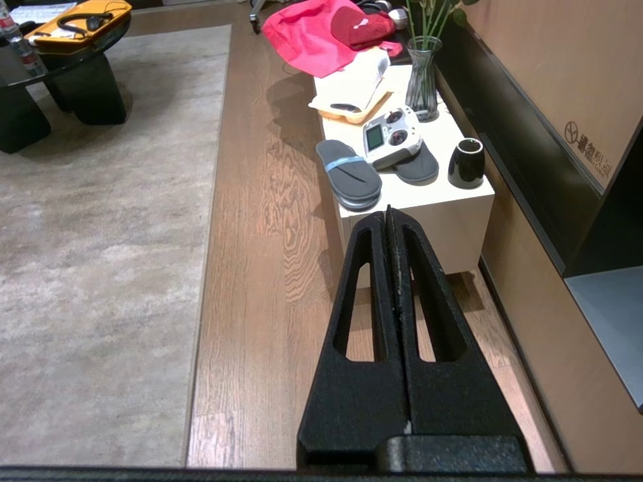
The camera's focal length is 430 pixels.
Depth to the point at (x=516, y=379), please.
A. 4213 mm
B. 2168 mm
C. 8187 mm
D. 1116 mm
D.
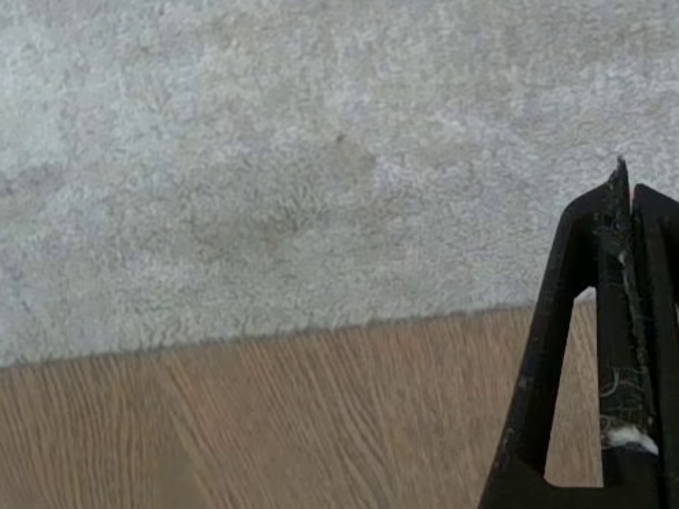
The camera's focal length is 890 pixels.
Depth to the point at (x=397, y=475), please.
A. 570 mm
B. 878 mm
A.
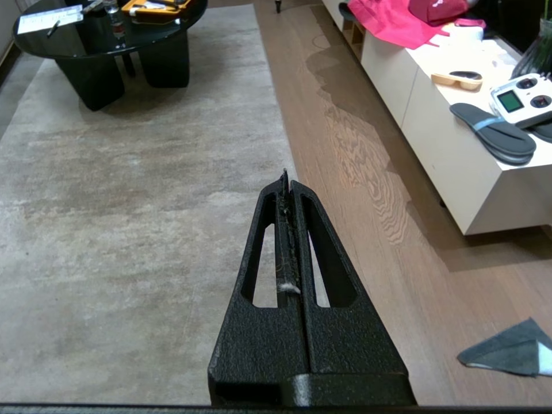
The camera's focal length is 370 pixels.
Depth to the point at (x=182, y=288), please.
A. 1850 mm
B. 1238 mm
B.
